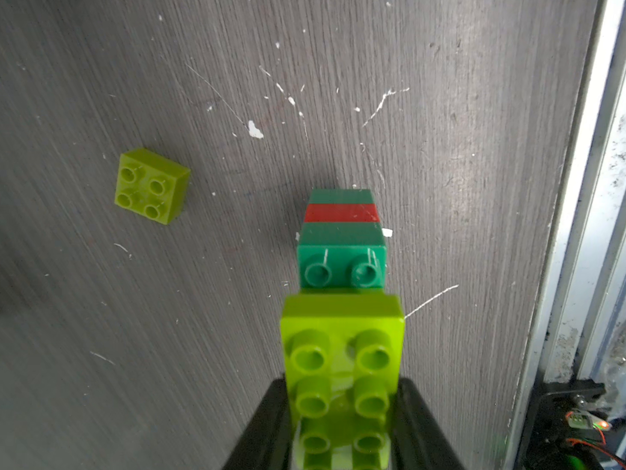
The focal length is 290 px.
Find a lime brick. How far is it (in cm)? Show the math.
Position in the image: (153, 180)
Endpoints: (138, 213), (161, 156)
Size in pixels = √((161 - 138)² + (213 - 156)²) = 61 px
Actual size ≈ 3.5 cm
Depth = focal length × actual size / size in pixels = 290 × 3.5 / 61 = 16.6 cm
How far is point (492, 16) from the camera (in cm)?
15.0
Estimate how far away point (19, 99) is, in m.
0.166
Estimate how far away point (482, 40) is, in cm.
15.4
